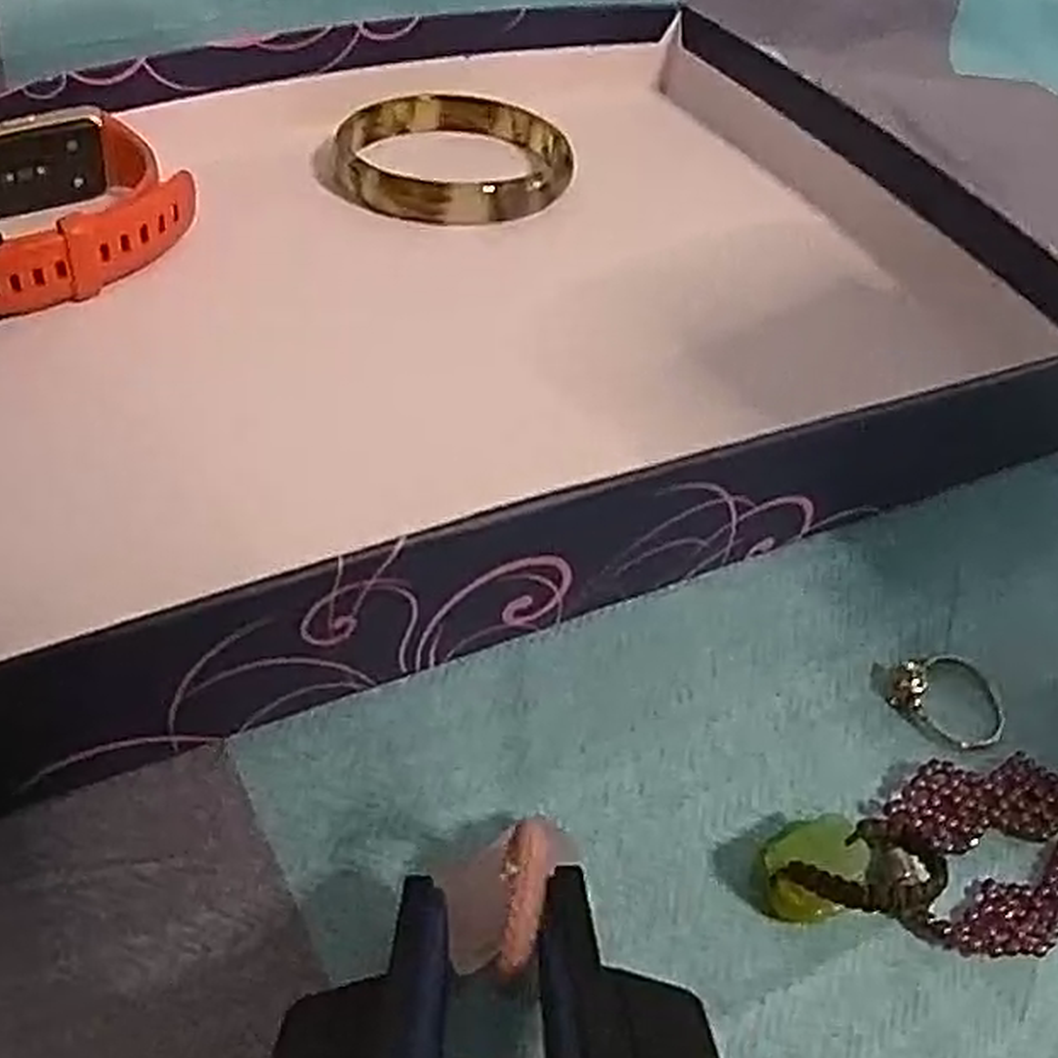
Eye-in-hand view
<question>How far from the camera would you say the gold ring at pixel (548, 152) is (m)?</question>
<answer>Around 0.256 m.</answer>
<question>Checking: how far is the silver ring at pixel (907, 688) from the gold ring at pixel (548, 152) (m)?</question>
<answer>Around 0.176 m.</answer>
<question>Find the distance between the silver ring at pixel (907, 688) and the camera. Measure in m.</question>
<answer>About 0.159 m from the camera.</answer>
